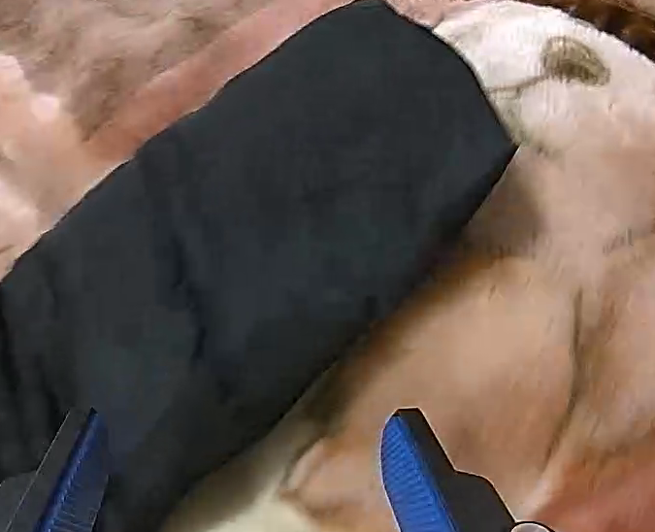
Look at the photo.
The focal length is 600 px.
camera depth of the sleeve at (246, 223) ... 176 millimeters
depth reading for the spot at pixel (49, 381) ... 198 millimeters
true distance the spot at pixel (175, 502) to the sleeve at (246, 223) ... 92 millimeters
the spot at pixel (249, 518)–the spot at pixel (119, 439) distance ... 49 millimeters
the spot at pixel (86, 23) ↔ the spot at pixel (235, 175) distance ... 242 millimeters
the spot at pixel (249, 518) depth value ... 172 millimeters
measured depth of the spot at pixel (86, 23) ... 344 millimeters
the spot at pixel (53, 338) depth (from camera) ... 202 millimeters
